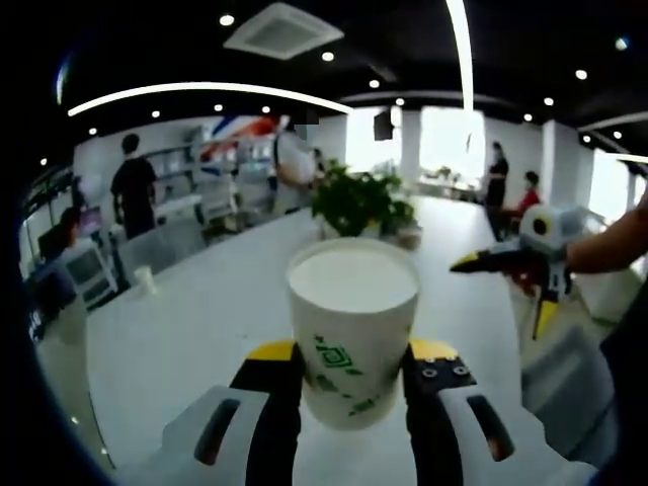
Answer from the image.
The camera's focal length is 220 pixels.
In the real scene, the green logo at (332, 356) and point (485, 234) are separated by 117.5cm, point to point.
Judging by eye, point (493, 131) is 361.1cm from the camera.
Relative to the camera, the green logo at (332, 356) sits at a depth of 7.5cm.
